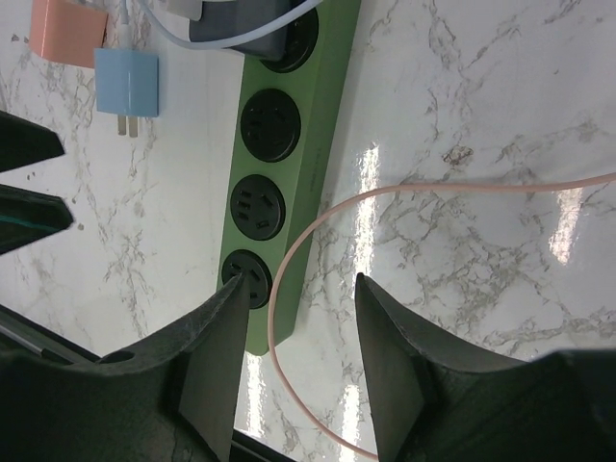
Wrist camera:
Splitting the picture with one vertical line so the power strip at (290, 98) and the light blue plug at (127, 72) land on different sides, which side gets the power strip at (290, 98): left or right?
right

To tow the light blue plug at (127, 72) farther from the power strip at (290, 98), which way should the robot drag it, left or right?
left

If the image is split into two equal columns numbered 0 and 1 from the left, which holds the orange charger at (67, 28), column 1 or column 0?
column 0

